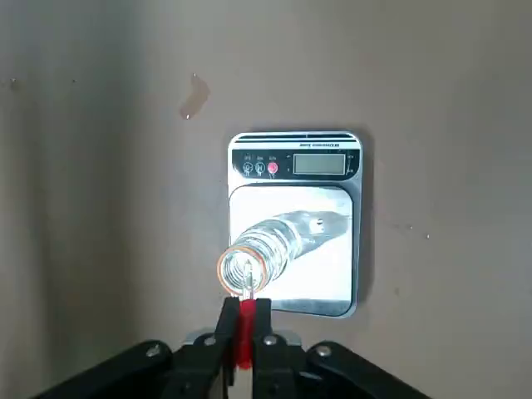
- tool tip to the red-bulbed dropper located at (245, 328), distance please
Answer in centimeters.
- 2.4 cm.
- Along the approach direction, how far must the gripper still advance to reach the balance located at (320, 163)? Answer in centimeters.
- 19.6 cm.
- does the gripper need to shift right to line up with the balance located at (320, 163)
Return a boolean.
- True
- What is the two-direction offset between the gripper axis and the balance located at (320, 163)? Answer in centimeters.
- Right: 6.4 cm, then up: 7.2 cm.
